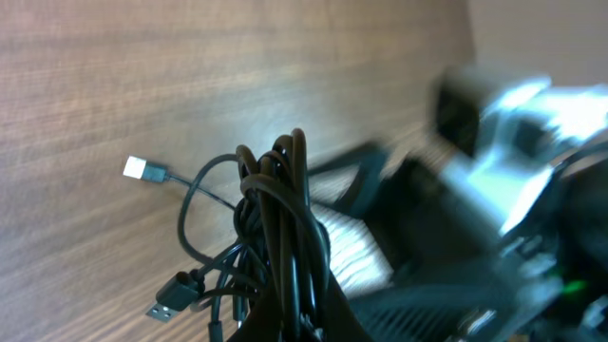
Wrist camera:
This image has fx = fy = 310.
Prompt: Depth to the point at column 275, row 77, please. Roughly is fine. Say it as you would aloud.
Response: three hundred twenty-six millimetres

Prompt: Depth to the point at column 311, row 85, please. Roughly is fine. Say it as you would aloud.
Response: three hundred fifty-eight millimetres

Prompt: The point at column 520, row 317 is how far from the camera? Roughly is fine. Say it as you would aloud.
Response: one hundred twenty-two millimetres

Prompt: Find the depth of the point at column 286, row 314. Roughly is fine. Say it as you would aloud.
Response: sixty-three millimetres

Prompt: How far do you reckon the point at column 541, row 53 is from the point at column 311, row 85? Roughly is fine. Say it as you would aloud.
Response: five hundred fifty millimetres

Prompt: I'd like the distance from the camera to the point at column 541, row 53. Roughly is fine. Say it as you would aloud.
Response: six hundred eleven millimetres

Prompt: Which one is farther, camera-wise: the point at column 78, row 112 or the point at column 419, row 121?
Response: the point at column 419, row 121

